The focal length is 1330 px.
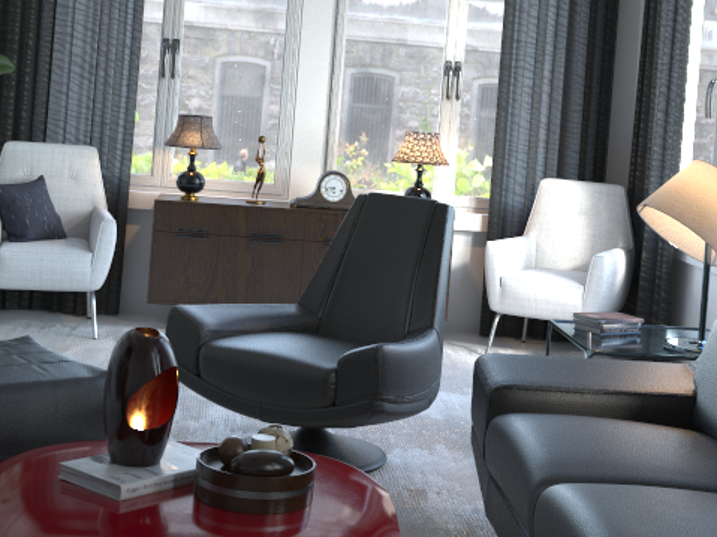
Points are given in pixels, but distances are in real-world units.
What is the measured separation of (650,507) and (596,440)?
1.73 feet

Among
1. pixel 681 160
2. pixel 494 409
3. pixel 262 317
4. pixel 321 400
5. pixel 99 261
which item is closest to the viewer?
pixel 494 409

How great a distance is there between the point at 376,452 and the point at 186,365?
0.66m

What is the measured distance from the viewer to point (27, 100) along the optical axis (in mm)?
6389

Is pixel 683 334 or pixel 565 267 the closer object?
pixel 683 334

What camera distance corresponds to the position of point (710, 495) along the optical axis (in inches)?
112

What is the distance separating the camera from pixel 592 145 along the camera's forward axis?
668cm

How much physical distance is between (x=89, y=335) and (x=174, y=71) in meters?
1.39

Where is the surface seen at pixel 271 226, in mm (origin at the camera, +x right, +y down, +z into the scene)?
(-402, -198, 6195)

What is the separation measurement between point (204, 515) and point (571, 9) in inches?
176

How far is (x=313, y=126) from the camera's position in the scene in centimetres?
664

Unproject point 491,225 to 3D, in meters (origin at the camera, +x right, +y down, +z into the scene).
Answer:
(0.67, -0.22, 6.62)

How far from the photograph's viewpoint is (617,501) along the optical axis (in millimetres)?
2711

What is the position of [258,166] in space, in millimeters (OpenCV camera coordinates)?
(-503, -512, 6668)

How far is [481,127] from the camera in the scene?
22.1 feet

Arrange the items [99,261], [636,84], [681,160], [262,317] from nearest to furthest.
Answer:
[262,317], [99,261], [681,160], [636,84]

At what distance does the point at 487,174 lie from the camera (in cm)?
676

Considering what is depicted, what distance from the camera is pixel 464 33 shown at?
6.63 meters

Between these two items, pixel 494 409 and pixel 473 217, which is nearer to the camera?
pixel 494 409

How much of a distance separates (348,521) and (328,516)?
0.04 meters

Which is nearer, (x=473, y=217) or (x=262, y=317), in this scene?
(x=262, y=317)

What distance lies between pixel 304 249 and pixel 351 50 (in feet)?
3.63

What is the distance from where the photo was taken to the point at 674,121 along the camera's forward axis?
232 inches
